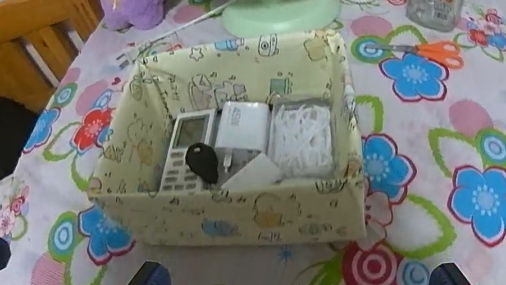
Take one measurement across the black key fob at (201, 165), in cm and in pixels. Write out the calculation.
Actual span: about 3.4 cm
Edge pixels: (201, 142), (201, 180)
Span in the image = 180 - 142 = 38 px
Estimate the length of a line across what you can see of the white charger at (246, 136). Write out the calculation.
Actual span: about 4.9 cm
Edge pixels: (216, 135), (267, 137)
Span in the image = sqrt((267 - 216)^2 + (137 - 135)^2) = 51 px
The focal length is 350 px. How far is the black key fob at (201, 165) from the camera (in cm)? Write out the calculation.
Depth = focal length * actual span / span in the image = 350 * 3.4 / 38 = 31.3 cm
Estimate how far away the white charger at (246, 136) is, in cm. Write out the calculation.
Depth = focal length * actual span / span in the image = 350 * 4.9 / 51 = 33.6 cm
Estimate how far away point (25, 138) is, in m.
0.724
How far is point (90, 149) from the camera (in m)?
0.373
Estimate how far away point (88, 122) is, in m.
0.401
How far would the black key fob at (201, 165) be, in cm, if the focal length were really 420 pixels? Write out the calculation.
Depth = focal length * actual span / span in the image = 420 * 3.4 / 38 = 37.6 cm
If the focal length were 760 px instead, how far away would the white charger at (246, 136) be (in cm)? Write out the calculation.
Depth = focal length * actual span / span in the image = 760 * 4.9 / 51 = 73.0 cm
